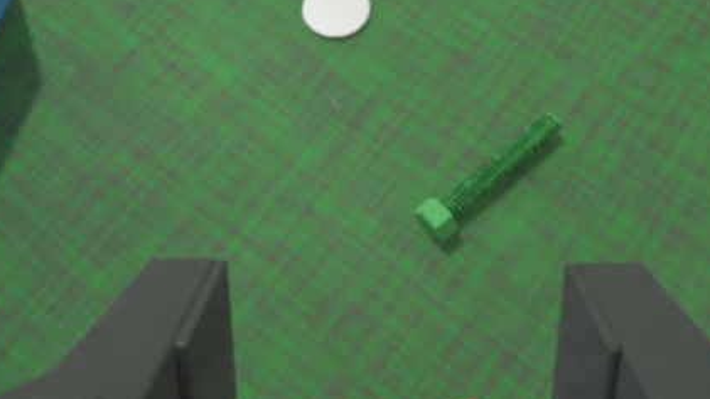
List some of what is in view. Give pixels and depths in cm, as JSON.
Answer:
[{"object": "coin", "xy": [336, 9], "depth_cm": 20.6}, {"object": "bolt", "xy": [483, 179], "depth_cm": 17.9}]

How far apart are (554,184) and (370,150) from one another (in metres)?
0.050

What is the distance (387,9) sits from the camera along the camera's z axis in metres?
0.207

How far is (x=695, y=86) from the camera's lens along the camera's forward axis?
19.2 centimetres

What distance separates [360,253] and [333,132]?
1.39 inches

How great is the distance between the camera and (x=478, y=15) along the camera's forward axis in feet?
0.671

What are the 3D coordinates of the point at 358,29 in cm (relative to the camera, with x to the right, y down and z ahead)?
(0.1, -5.0, 20.4)

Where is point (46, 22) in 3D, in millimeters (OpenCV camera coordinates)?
(-92, -53, 213)

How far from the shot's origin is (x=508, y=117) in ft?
0.633

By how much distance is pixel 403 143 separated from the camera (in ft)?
0.630

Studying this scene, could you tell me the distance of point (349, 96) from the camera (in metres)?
0.198

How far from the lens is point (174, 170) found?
0.194 meters

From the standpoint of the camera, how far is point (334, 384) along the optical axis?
0.565ft
